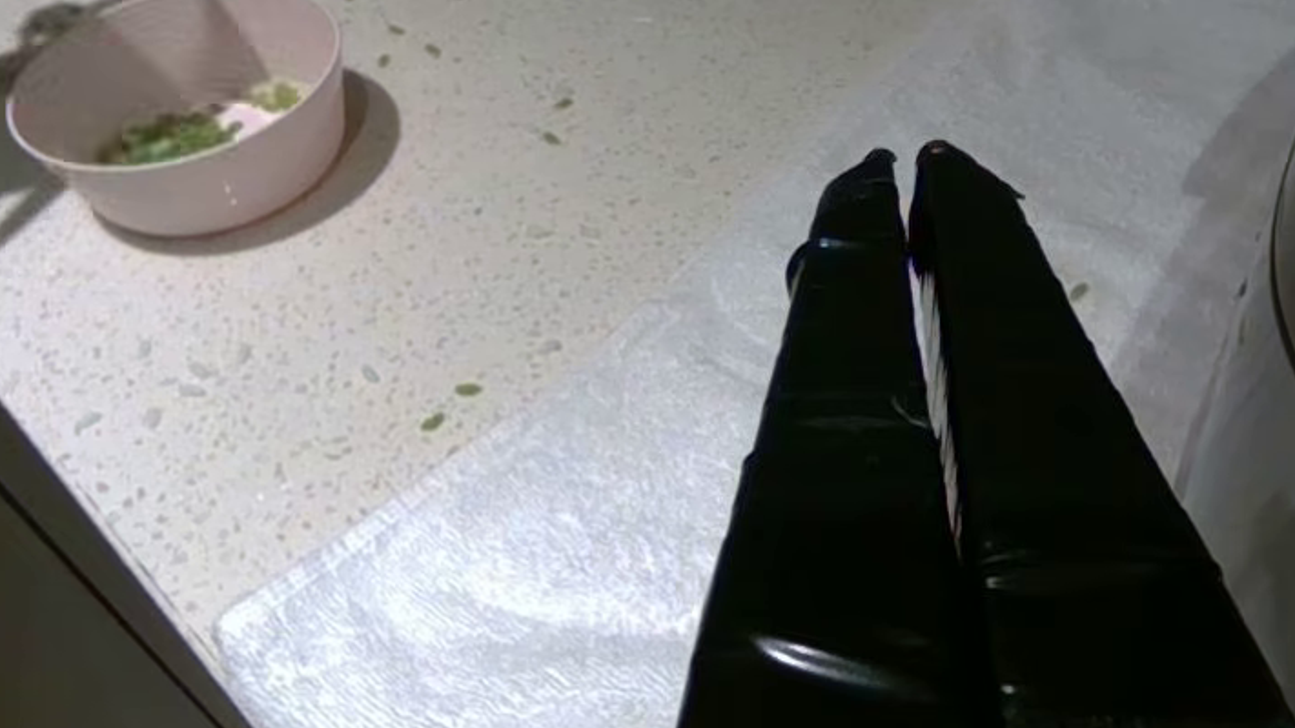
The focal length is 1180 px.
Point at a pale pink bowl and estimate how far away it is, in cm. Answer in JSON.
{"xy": [186, 46], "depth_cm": 49.5}
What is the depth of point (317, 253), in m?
0.441
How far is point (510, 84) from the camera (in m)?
0.512
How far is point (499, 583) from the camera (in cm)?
33.4
